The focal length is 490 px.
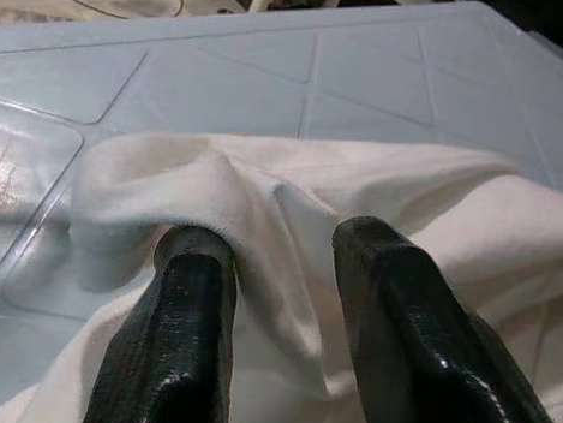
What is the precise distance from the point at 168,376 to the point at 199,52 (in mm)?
317

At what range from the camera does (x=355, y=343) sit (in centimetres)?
8.6

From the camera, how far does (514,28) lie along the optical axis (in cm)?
68.4

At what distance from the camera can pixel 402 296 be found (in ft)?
0.232

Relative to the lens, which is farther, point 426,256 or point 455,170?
point 455,170

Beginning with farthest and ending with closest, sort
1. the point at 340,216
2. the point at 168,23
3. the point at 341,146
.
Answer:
the point at 168,23
the point at 341,146
the point at 340,216

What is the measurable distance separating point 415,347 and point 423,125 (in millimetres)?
361

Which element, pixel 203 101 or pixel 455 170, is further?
pixel 203 101

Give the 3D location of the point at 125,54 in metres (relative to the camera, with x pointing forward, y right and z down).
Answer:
(0.307, -0.100, -0.100)

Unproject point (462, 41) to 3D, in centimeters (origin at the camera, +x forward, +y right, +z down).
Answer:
(56.9, 20.3, -19.1)

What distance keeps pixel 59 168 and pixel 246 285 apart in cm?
17.5

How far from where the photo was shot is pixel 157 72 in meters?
0.309

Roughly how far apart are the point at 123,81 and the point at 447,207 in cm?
21.3

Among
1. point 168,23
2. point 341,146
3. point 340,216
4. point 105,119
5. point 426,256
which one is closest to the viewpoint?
point 426,256

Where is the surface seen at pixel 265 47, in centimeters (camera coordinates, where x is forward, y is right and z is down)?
(38.5, -1.3, -12.8)

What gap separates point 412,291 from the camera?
0.234 ft

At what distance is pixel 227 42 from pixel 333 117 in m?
0.097

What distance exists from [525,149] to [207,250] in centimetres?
43.1

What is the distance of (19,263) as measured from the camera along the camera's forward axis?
0.192m

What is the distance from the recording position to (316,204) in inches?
4.67

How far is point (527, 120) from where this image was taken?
48.7cm

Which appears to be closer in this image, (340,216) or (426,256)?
(426,256)

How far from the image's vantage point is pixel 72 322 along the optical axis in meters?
0.185
